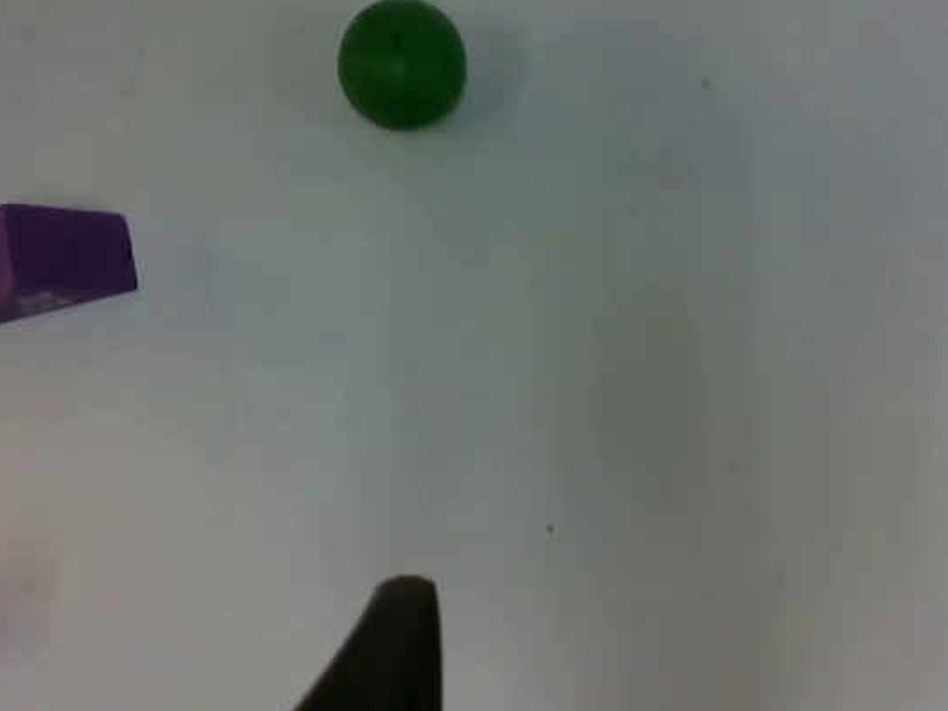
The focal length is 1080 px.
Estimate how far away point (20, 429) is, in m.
0.366
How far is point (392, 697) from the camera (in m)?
0.087
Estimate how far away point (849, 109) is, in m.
0.385
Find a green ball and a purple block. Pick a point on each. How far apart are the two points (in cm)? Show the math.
Green ball: at (401, 48), depth ~ 35.6 cm
Purple block: at (38, 259), depth ~ 35.4 cm
Gap in the image plane ~ 13.7 cm
Depth gap = 35.6 - 35.4 = 0.2 cm
Distance = sqrt(gap in the image plane**2 + depth gap**2) = sqrt(13.7**2 + 0.2**2) = 13.7 cm
